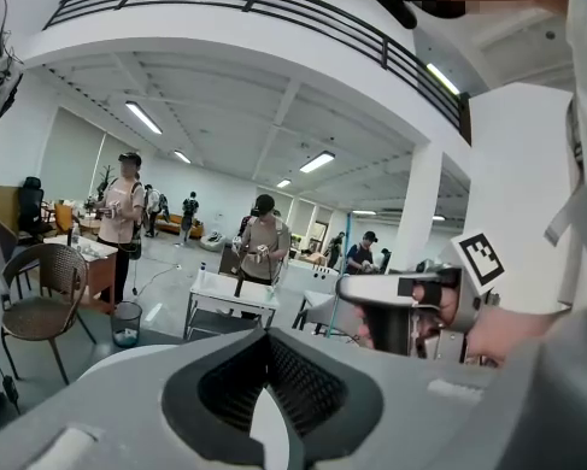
Looking through the camera, the spot at (338, 321) is about 1.2 m away.
The camera sees the spot at (185, 187) at a depth of 4.7 m.
The spot at (400, 246) and the spot at (245, 164) are 4.4 m apart.
From the viewpoint of this photo, the spot at (245, 164) is 4.7 m away.
